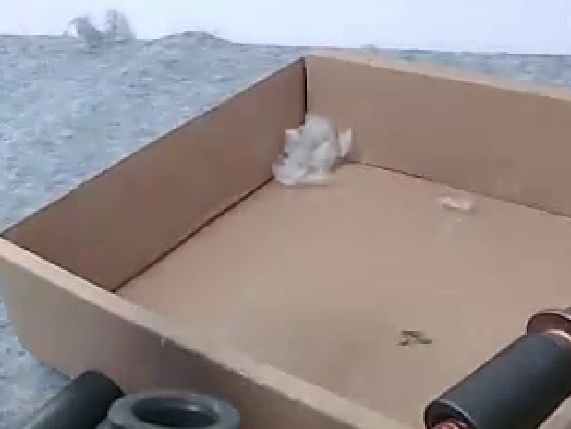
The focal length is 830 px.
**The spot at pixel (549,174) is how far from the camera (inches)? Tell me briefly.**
Roughly 11.0 inches.

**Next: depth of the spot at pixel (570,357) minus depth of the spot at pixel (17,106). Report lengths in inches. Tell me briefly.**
Approximately -9.3 inches.

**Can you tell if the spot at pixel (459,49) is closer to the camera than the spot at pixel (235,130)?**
nope

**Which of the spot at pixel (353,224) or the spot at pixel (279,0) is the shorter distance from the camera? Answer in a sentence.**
The spot at pixel (353,224) is the nearer one.

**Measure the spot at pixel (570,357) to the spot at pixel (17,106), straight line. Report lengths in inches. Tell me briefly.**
13.0 inches or so.

